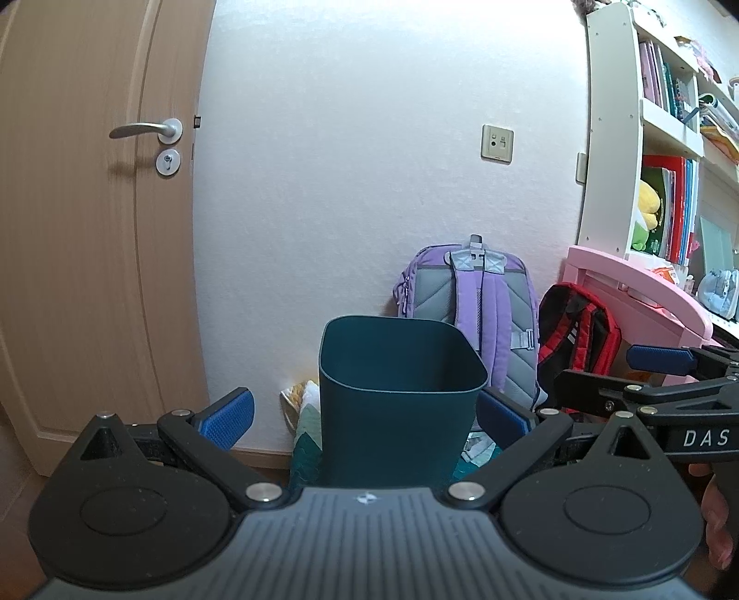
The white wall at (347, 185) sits 754 mm from the camera.
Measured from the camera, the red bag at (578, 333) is 696 mm away.
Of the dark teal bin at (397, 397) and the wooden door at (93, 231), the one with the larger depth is the wooden door.
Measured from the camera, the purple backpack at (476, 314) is 704 mm away.
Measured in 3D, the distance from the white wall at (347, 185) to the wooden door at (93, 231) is 583 mm.
